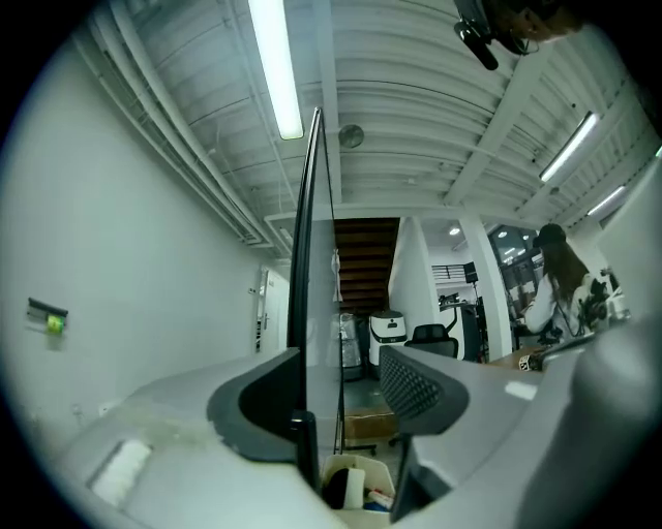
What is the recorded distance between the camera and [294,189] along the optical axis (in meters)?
1.977

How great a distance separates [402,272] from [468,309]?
118.0cm

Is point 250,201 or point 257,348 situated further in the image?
point 257,348

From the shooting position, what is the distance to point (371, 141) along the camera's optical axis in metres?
1.339

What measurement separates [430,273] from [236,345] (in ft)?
10.240

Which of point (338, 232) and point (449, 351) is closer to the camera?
point (449, 351)

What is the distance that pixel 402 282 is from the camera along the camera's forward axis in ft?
8.238

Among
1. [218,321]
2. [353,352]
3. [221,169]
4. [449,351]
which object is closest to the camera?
[449,351]

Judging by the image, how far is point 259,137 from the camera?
4.060 ft

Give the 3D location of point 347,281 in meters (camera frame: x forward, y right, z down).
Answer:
(3.317, 0.294, 0.339)

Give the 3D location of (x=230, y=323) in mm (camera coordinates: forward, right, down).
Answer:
(2108, -1616, 914)

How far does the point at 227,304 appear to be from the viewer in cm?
211.2

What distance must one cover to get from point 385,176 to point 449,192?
104.6 centimetres

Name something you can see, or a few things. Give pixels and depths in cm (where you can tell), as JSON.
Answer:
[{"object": "lit tube light", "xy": [274, 61]}, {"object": "ribbed white ceiling", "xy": [415, 83]}, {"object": "staircase", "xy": [367, 262], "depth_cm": 300.8}]

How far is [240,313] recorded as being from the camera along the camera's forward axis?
2.405 m

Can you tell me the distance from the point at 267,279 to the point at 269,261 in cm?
49.4

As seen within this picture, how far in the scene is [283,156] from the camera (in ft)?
4.936

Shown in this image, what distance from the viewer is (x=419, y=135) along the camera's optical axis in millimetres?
1184
